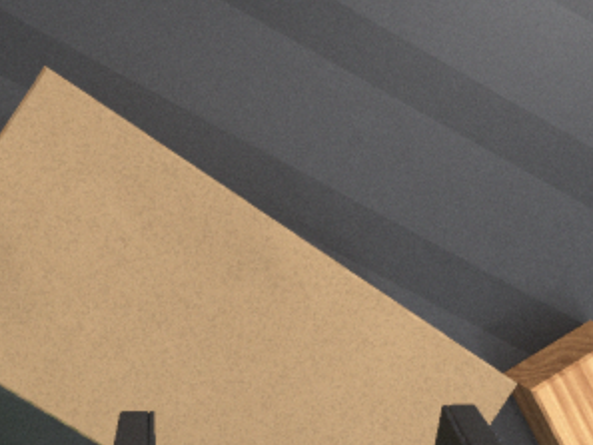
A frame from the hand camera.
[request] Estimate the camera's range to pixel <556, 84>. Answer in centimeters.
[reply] 25.7
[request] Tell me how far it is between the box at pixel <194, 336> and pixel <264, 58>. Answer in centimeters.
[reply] 10.2
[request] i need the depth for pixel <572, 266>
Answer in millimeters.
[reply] 265
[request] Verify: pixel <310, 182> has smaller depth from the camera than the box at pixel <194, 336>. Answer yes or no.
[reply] No
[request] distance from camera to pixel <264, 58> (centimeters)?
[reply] 23.1
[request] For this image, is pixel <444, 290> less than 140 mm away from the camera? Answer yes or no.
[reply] No
